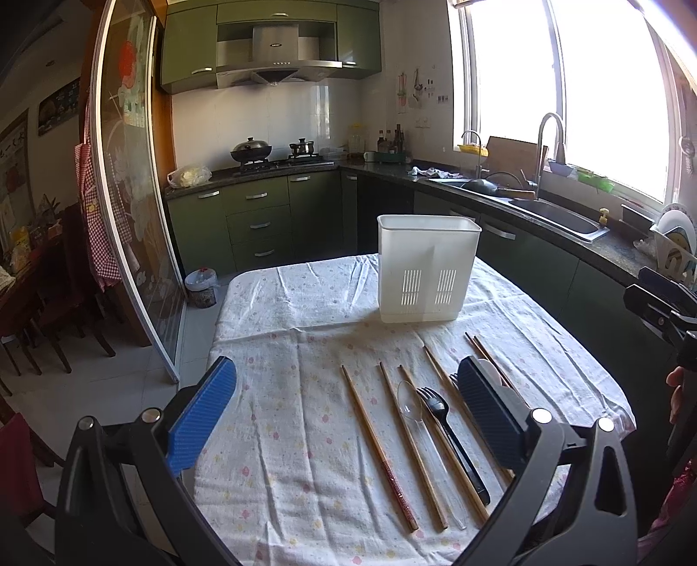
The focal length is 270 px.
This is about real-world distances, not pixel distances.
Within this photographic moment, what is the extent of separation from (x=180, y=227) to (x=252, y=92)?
1302 mm

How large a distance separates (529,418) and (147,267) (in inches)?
57.99

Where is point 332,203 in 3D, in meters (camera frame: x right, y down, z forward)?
(-0.108, -0.630, 1.989)

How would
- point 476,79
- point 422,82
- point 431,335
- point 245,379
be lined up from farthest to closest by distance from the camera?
1. point 422,82
2. point 476,79
3. point 431,335
4. point 245,379

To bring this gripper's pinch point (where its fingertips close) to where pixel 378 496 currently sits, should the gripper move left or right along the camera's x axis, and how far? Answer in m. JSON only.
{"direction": "right", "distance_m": 0.030}

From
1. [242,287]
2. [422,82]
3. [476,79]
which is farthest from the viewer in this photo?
[422,82]

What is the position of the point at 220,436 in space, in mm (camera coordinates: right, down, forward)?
(-143, 172, 245)

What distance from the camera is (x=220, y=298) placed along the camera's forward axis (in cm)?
177.8

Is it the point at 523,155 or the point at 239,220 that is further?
the point at 239,220

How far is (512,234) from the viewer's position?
73.9cm

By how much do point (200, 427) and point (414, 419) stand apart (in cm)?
25.2

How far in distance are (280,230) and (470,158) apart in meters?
1.42

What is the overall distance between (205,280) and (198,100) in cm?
153.2

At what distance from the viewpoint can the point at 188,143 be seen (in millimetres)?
1737

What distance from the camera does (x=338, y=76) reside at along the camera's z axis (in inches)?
74.58

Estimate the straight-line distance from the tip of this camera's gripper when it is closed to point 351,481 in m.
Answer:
0.17

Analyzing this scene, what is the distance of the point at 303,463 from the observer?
0.744 ft

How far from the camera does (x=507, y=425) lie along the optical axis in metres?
0.06

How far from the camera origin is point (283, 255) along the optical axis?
2045mm

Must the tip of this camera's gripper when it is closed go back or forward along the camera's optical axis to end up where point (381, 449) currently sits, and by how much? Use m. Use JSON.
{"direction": "forward", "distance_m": 0.109}

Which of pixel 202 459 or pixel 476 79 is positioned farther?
pixel 476 79

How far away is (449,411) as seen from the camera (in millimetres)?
274

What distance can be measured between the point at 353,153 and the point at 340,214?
736mm

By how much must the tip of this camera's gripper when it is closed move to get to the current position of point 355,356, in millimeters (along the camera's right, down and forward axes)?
(13, 64, 231)

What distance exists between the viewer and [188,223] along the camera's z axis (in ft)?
5.23

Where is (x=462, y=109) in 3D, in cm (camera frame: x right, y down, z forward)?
(77.3, -116.9, 138.4)

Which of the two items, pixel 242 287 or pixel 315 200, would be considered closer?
pixel 242 287
